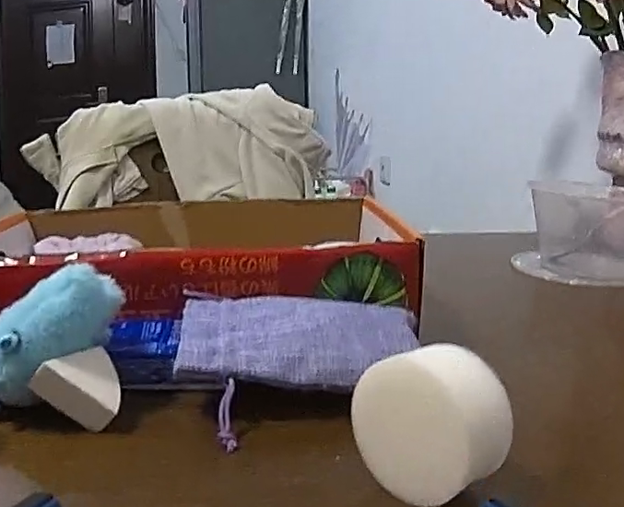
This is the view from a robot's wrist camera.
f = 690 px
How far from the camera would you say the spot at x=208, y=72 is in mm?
3122

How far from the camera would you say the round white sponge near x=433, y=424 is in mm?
239

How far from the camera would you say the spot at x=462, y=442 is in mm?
231

